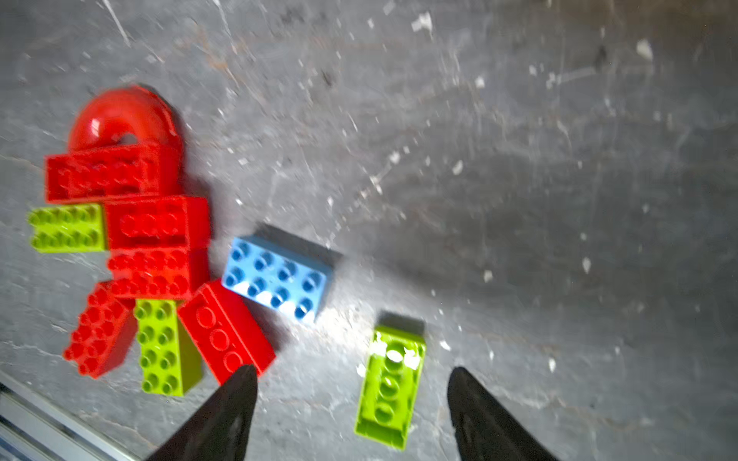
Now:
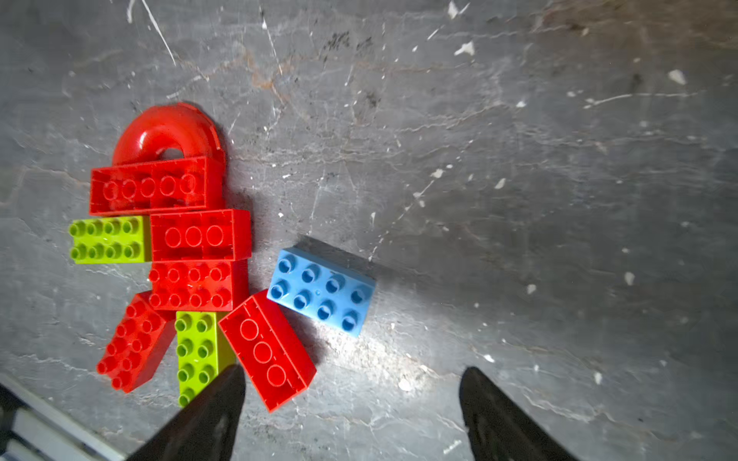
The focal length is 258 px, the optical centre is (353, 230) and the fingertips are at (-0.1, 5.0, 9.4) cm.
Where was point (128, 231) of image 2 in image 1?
[85, 220]
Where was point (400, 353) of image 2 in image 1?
[358, 340]
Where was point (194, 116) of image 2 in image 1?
[148, 100]
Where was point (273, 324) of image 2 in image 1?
[228, 312]
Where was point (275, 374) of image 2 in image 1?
[232, 361]
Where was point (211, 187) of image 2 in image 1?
[165, 174]
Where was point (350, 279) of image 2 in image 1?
[302, 267]
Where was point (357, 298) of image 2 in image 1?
[309, 287]
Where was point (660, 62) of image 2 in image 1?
[627, 33]
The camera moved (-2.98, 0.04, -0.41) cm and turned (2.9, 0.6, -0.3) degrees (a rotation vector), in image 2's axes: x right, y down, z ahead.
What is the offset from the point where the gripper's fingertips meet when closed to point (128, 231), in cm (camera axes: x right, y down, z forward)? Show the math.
In image 1: (85, 220)
Lens distortion: small
Corrected for the turn = (85, 220) rotated by (-2.9, -0.6, 0.3) degrees = (80, 232)
Shift in x = 80 - 128 = -48 px
Pixels from centre = 80 - 353 = -273 px
Depth = (focal length × move right - pixels from centre × move ahead) / shift = (258 × (-2.98) - (-273) × (-0.41)) / (-48) = (-768.84 - 111.93) / (-48) = -880.77 / (-48) = 18.3 cm
Right of the camera = (x - centre x) × depth / focal length = (128 - 353) × 18.3 / 258 = -16.0 cm
Down from the camera = (y - centre y) × depth / focal length = (231 - 230) × 18.3 / 258 = 0.1 cm
Offset = (right, down, depth) - fingertips = (-16.0, 0.1, 18.3) - (-0.1, 5.0, 9.4) = (-15.9, -4.9, 8.9) cm
Between the fingers? no
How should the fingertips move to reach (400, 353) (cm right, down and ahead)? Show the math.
In image 1: (358, 340)
Lens distortion: small
Corrected for the turn = (358, 340) rotated by (-2.9, -0.6, 0.3) degrees = (355, 356)
Shift in x = 355 - 400 = -45 px
Pixels from centre = 355 - 353 = 2 px
Depth = (focal length × move right - pixels from centre × move ahead) / shift = (258 × (-2.98) - 2 × (-0.41)) / (-45) = (-768.84 - (-0.82)) / (-45) = -768.02 / (-45) = 17.1 cm
Right of the camera ≈ 3.2 cm
Down from the camera ≈ 7.6 cm
Offset = (right, down, depth) - fingertips = (3.2, 7.6, 17.1) - (-0.1, 5.0, 9.4) = (3.3, 2.6, 7.7) cm
Between the fingers? no
